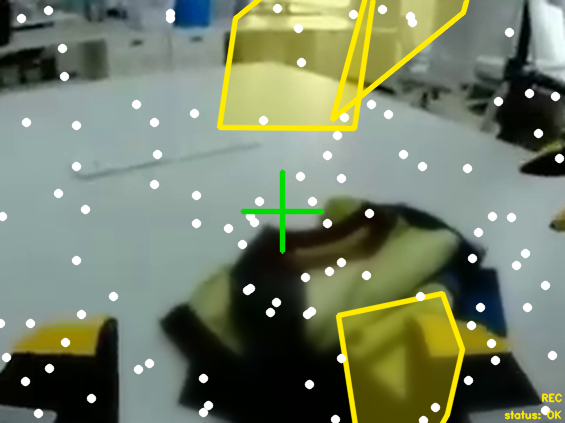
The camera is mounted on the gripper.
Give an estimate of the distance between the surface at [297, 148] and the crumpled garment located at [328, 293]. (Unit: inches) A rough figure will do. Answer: Roughly 15 inches
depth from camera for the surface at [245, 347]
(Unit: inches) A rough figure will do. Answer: Roughly 10 inches
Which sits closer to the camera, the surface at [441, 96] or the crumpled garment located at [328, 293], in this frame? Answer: The crumpled garment located at [328, 293]
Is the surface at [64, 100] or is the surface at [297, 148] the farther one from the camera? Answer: The surface at [64, 100]
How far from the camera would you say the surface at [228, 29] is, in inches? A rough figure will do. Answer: Roughly 98 inches
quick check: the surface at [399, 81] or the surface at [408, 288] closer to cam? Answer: The surface at [408, 288]
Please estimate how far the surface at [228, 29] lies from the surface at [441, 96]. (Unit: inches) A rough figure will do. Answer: Roughly 75 inches
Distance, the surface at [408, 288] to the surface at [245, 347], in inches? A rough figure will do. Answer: Roughly 5 inches
